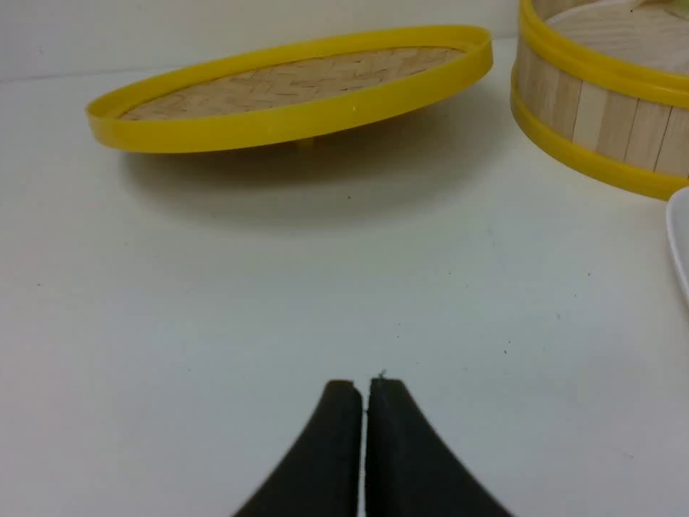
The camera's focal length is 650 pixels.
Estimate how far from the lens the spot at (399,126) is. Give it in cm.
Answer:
44.6 centimetres
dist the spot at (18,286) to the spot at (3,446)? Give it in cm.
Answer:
10.3 centimetres
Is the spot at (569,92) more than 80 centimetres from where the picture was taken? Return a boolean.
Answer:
false
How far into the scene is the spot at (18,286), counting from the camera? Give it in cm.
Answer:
34.0 centimetres
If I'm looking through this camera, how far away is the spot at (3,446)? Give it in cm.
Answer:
26.4 centimetres
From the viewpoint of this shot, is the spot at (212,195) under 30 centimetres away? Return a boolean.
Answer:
false
